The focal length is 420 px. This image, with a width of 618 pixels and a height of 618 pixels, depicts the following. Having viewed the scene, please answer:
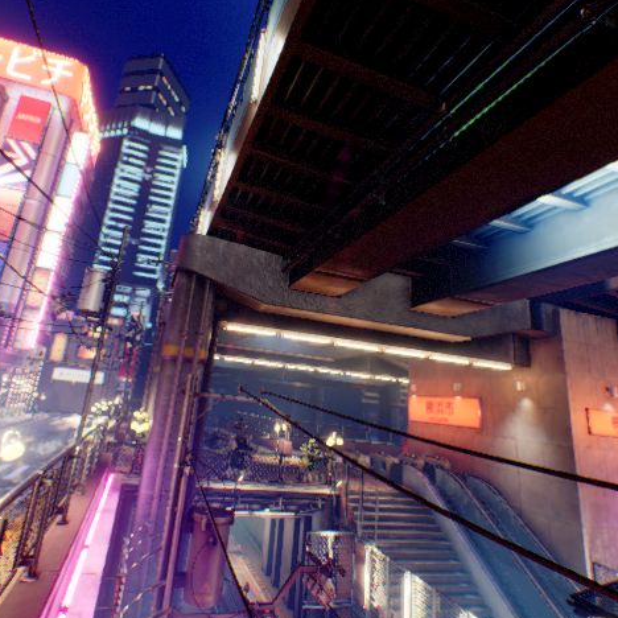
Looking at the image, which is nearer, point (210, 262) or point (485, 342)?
point (210, 262)

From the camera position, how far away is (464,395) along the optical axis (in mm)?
25848

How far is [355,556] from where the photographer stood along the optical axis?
1834cm

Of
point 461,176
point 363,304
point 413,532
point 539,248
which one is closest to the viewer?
point 461,176

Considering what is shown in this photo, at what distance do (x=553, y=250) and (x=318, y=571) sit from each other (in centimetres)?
1009

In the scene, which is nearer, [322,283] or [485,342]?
[322,283]

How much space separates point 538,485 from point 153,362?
22.5 m

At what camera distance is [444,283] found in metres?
16.4

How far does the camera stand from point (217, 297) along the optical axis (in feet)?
54.9

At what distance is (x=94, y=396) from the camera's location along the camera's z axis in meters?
55.6

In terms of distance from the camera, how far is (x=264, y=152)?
1021cm

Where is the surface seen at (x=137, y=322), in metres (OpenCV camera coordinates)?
(-13.04, 0.96, 31.55)

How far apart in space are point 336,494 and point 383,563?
378 centimetres

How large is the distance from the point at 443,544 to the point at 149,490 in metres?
12.4

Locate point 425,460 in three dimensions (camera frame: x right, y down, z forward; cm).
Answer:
(699, 900, 2729)

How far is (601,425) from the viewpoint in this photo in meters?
20.2

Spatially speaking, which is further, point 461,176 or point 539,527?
point 539,527

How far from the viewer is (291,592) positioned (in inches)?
898

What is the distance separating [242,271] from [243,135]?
21.6 ft

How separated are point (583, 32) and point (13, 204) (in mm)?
39159

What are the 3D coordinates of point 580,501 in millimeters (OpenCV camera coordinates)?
(11053, 7736, 19088)

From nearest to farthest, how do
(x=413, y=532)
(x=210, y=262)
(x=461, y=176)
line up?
(x=461, y=176), (x=210, y=262), (x=413, y=532)

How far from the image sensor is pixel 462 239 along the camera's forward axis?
1428 cm
